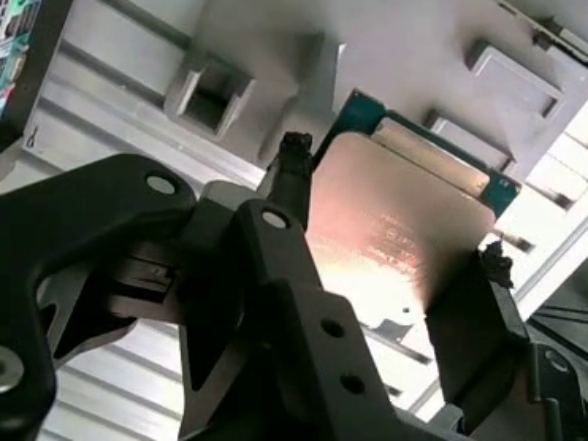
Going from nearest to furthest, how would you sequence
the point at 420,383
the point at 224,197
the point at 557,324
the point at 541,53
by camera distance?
1. the point at 224,197
2. the point at 541,53
3. the point at 420,383
4. the point at 557,324

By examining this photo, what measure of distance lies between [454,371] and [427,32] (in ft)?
0.878

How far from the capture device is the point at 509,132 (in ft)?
1.250

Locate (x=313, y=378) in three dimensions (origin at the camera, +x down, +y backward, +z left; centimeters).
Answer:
(1.9, -7.5, -0.2)

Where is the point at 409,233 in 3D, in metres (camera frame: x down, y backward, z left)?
(0.003, -0.143, -0.027)

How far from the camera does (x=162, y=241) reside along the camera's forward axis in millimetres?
102

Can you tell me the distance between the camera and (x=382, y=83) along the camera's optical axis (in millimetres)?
375

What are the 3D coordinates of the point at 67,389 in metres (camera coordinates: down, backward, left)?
(0.139, -0.520, 0.186)

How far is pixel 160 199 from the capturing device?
0.340 ft

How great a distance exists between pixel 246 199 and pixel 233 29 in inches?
10.52

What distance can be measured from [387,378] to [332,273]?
36.2cm

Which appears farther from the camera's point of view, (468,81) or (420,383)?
(420,383)

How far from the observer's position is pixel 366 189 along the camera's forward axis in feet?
0.456

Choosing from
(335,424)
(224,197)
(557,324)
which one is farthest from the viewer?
(557,324)

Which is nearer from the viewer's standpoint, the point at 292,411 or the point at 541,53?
the point at 292,411

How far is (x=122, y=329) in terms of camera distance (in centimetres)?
10.5

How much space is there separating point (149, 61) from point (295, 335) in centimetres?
33.6

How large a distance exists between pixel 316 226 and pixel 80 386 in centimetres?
43.5

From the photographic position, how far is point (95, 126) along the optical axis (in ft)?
1.343

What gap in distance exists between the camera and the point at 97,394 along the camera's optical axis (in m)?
0.519

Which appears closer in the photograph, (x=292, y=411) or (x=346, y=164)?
(x=292, y=411)

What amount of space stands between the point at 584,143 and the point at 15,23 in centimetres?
33.4

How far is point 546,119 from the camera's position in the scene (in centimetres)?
36.6
